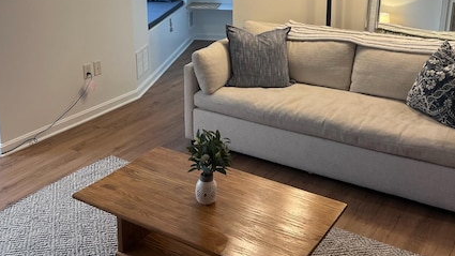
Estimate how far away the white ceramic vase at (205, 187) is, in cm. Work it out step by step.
Edges: (205, 174), (205, 205)
True span ≈ 12.7 cm
Apparent span = 205 - 174 = 31 px
Focal length ≈ 530 px
Distance = focal length · true span / apparent span = 530 · 12.7 / 31 = 217.1 cm
